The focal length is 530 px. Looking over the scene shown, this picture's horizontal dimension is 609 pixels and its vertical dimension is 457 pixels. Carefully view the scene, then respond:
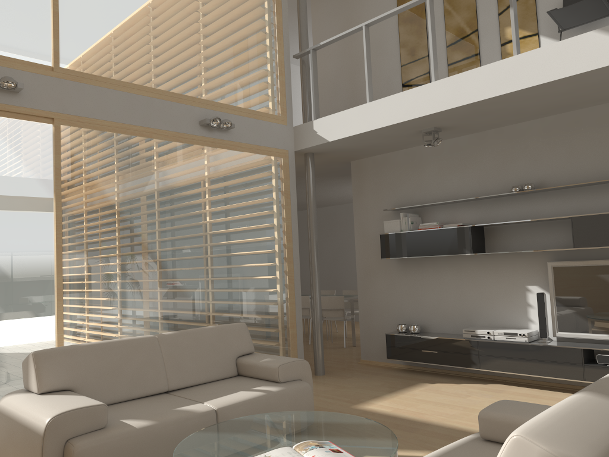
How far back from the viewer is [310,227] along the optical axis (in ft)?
21.1

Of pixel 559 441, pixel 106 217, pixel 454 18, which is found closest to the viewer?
pixel 559 441

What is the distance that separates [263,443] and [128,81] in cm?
357

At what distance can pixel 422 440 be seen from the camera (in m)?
3.88

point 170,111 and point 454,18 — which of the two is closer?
point 170,111

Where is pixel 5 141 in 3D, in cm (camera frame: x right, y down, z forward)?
(-237, -69, 417)

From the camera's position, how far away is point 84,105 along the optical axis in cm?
461

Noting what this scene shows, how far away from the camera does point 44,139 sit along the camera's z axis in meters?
4.38

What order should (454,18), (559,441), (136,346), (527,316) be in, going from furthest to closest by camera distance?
(454,18) → (527,316) → (136,346) → (559,441)

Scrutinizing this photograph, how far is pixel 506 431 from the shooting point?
248 cm

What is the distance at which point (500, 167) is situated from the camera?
5.67 metres

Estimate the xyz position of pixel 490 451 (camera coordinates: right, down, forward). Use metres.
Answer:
(0.86, 1.03, 2.43)

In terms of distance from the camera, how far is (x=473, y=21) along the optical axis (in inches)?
233

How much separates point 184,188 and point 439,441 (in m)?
3.24

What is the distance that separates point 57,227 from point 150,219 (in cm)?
85

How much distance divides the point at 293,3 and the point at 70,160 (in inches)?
200

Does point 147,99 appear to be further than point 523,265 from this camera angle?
No

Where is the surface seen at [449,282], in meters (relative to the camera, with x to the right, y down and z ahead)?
(1.67, 0.62, 6.07)

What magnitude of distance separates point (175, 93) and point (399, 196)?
2.96 meters

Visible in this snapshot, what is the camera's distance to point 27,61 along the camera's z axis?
14.2 ft

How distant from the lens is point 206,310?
531 cm

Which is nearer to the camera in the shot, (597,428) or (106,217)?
(597,428)

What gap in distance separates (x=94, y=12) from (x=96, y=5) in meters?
0.08
